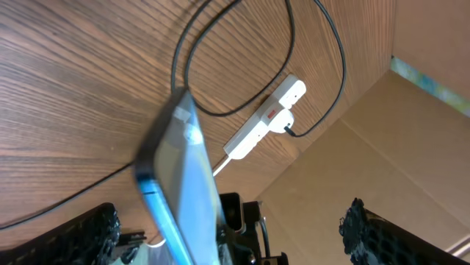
the phone lateral offset - left: 0.02 meters
depth reading for the phone - 0.09 meters
